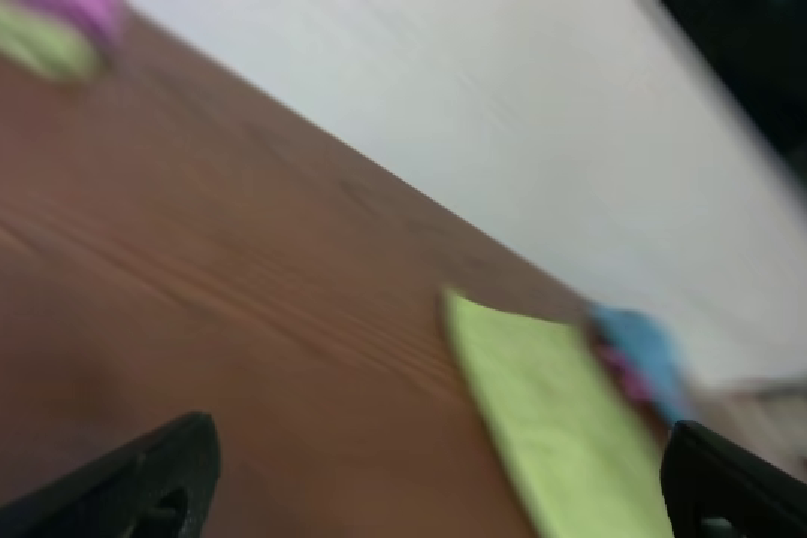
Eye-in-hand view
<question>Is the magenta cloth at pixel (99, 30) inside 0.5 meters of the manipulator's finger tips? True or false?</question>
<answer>True</answer>
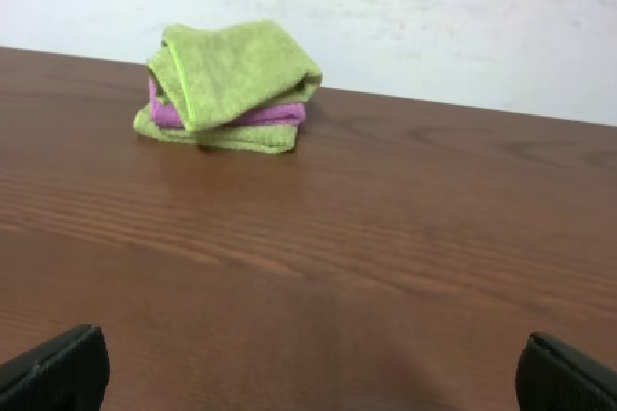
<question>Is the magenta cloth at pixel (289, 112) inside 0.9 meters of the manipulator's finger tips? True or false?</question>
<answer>True</answer>
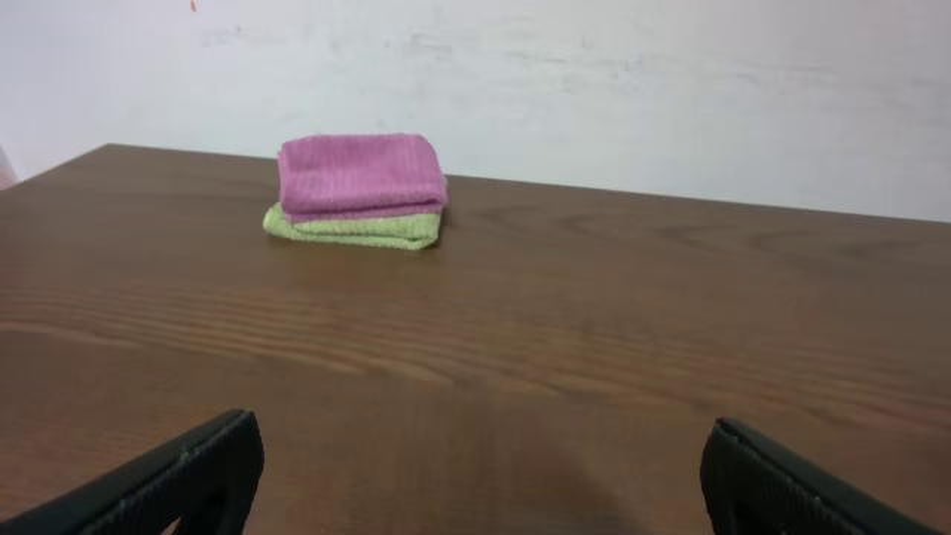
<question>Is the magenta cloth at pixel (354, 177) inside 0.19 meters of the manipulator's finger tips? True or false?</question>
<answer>False</answer>
